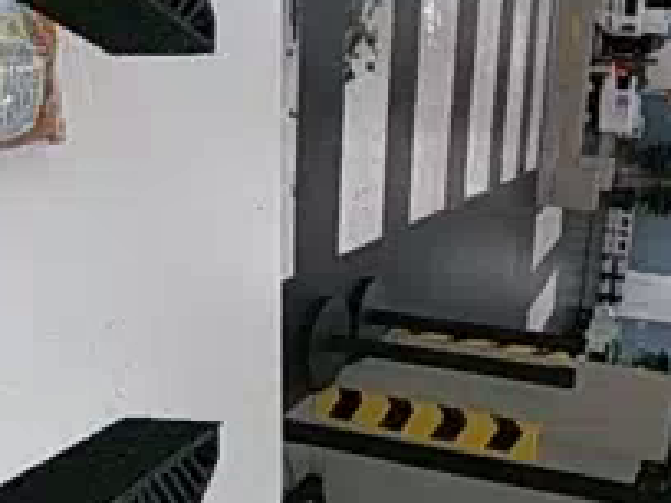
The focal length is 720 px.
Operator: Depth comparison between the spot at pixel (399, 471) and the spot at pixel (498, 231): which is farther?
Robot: The spot at pixel (498, 231).
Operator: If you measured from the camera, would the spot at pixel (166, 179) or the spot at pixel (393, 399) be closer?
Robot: The spot at pixel (166, 179).
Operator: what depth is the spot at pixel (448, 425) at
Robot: About 2.37 meters.
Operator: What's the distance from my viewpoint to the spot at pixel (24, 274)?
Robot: About 0.42 meters.
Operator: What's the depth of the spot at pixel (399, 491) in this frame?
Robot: About 2.48 meters.
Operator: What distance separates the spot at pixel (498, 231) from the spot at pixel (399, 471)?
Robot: About 2.87 meters.
